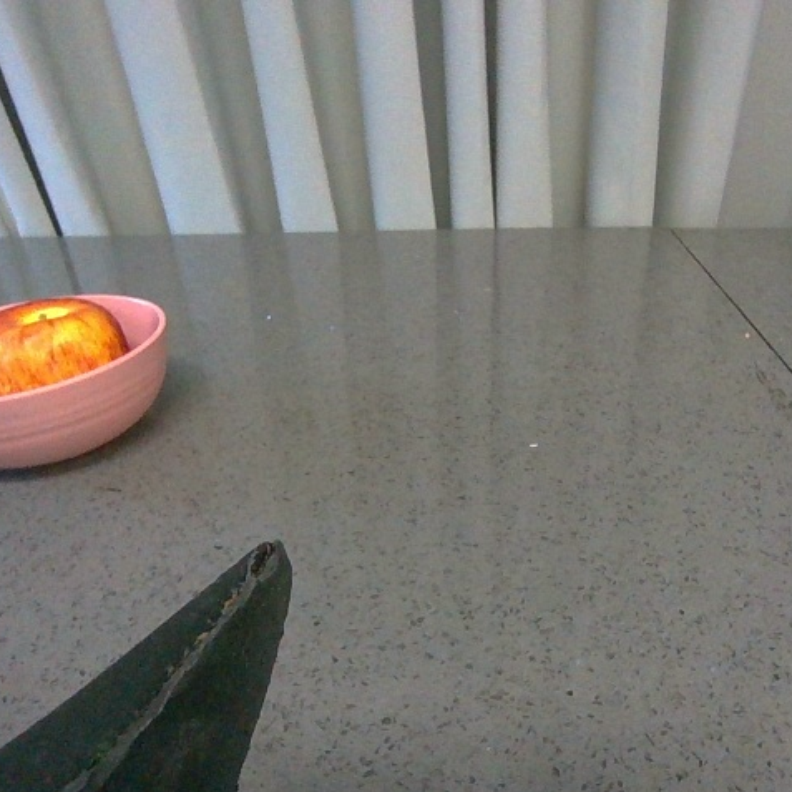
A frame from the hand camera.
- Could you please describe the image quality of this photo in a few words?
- Somewhat grainy, but reasonably clear
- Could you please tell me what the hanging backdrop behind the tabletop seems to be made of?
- It seems to be made of pale, pleated fabric, like a curtain.
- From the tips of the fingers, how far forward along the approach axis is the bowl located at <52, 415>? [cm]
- 17.5 cm
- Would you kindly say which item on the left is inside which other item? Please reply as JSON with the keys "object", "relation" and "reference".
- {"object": "apple", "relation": "in", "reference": "pink bowl"}
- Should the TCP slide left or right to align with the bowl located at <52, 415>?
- left
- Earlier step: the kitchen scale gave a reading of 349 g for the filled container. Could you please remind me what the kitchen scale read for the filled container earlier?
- 349 g
